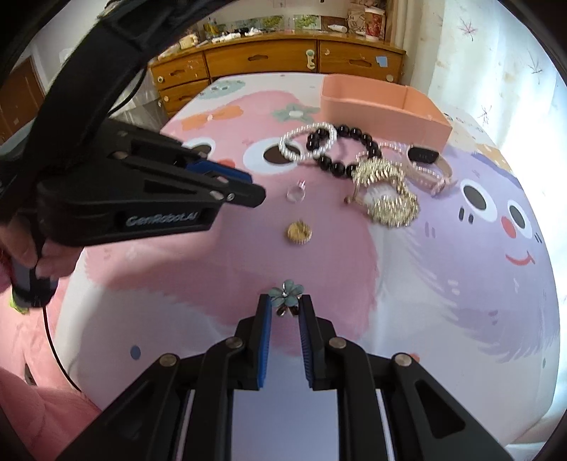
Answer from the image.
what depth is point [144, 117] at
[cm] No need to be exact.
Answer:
About 87 centimeters.
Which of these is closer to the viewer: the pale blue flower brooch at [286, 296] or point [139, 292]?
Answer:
The pale blue flower brooch at [286, 296].
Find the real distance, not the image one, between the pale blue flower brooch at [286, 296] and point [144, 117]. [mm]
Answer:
About 1309 millimeters.
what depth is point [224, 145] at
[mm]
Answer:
About 245 millimeters.
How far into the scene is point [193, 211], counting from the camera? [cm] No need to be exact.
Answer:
About 9 centimeters.
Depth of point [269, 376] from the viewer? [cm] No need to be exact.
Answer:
About 12 centimeters.
